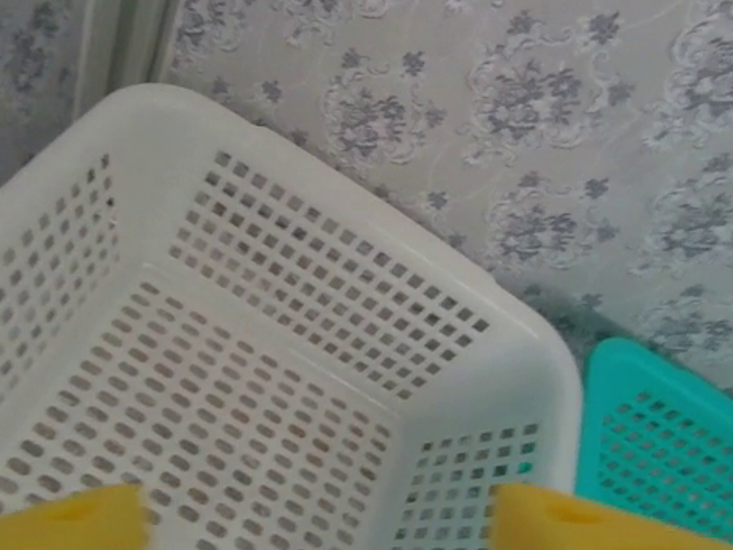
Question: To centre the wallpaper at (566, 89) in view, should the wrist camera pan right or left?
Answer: Right.

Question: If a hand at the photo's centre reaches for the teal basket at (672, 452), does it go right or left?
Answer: Right.

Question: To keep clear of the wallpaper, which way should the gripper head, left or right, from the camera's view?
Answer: Left.

